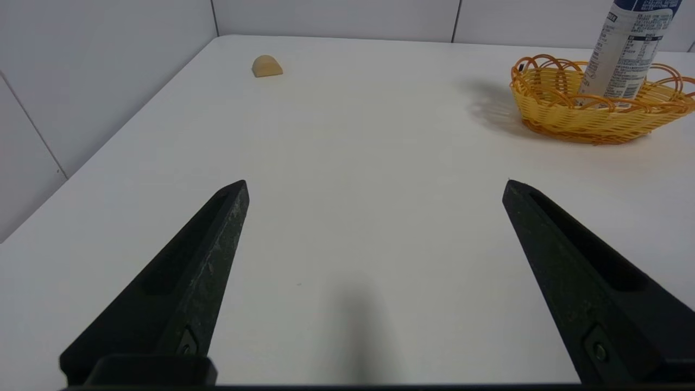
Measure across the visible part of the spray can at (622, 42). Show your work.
Real span ≈ 5.0 cm
Edges: (601, 32), (654, 57)
Span in the image = sqrt((654 - 601)^2 + (57 - 32)^2) = 59 px
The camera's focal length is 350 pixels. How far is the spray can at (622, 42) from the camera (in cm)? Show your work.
Depth = focal length * real span / span in the image = 350 * 5.0 / 59 = 29.7 cm
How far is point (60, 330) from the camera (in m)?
0.191
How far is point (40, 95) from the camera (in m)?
0.269
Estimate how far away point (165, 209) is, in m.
0.265
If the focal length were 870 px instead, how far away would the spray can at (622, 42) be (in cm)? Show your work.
Depth = focal length * real span / span in the image = 870 * 5.0 / 59 = 73.7 cm
